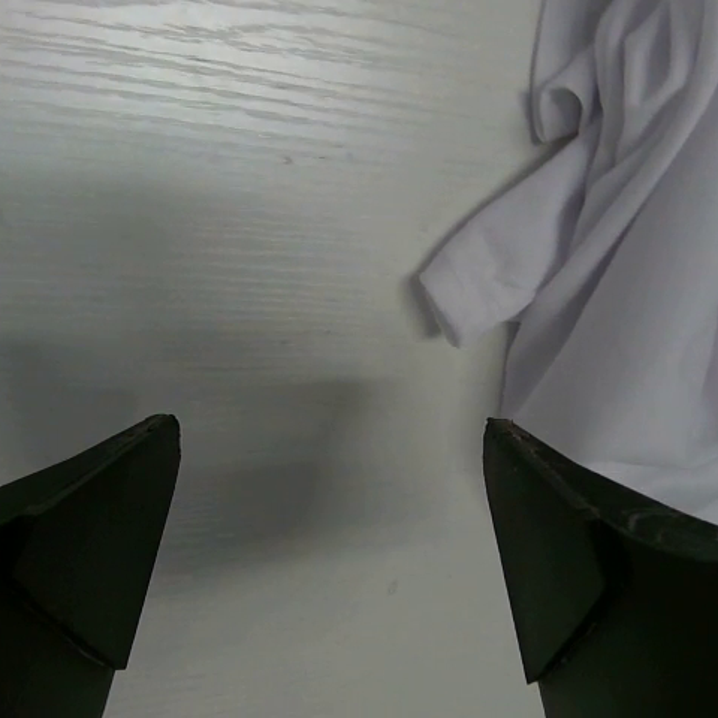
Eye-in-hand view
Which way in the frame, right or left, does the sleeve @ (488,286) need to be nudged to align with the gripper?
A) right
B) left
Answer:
B
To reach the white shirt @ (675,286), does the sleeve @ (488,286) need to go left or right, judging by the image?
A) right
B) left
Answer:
A
